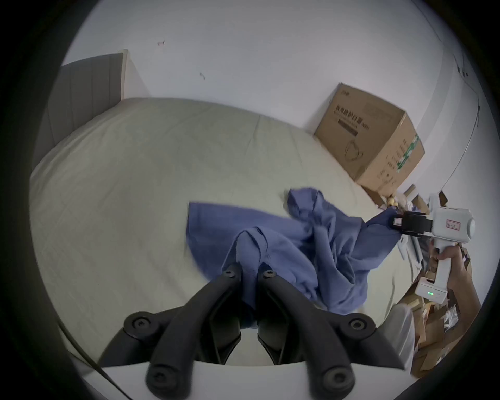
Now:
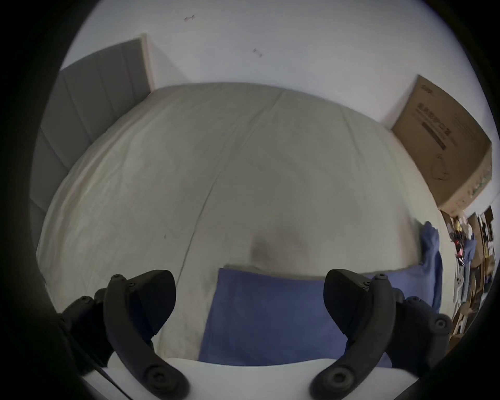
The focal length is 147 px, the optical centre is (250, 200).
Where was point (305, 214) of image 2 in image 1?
[197, 155]
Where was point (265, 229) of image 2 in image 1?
[172, 158]
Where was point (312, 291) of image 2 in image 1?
[192, 182]
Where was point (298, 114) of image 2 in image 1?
[216, 118]
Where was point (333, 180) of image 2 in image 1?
[223, 145]
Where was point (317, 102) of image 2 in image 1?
[239, 112]
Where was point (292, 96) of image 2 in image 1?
[220, 108]
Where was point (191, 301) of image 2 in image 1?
[127, 183]
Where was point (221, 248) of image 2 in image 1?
[149, 164]
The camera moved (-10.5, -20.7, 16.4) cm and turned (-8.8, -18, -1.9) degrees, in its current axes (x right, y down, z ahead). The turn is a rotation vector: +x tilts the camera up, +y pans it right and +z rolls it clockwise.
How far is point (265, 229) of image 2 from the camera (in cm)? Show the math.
Match in image 1: (172, 158)
Lens distortion: too large to triangulate
Depth ~ 19.9 cm
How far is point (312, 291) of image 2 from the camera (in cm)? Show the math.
Match in image 1: (192, 182)
Lens distortion: too large to triangulate
Depth ~ 15.6 cm
